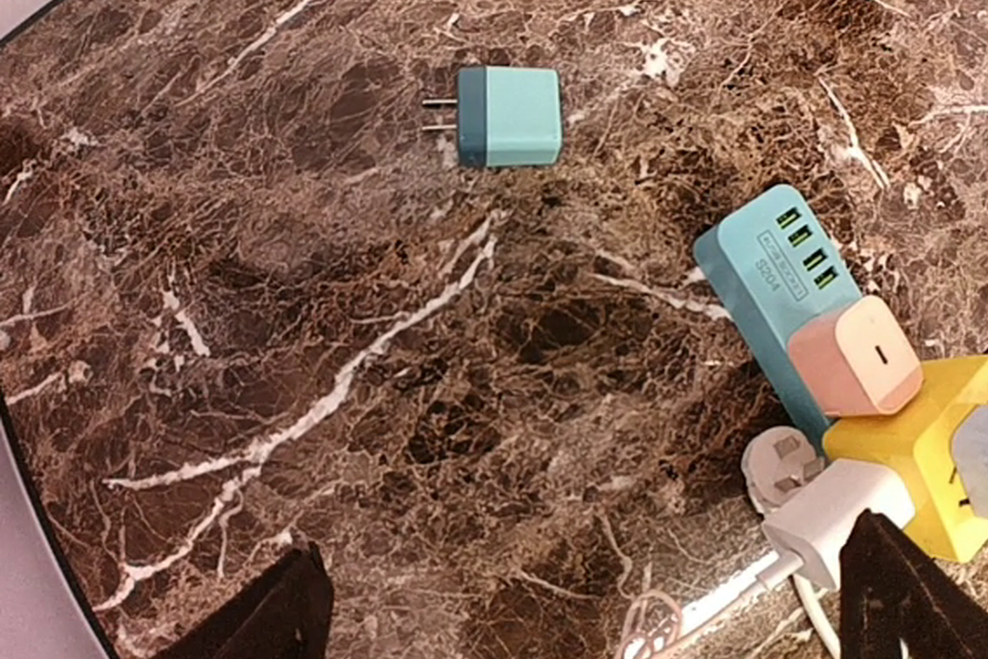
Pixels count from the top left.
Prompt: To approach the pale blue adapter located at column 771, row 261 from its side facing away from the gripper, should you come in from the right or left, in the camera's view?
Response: Right.

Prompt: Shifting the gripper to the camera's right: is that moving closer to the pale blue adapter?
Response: Yes.

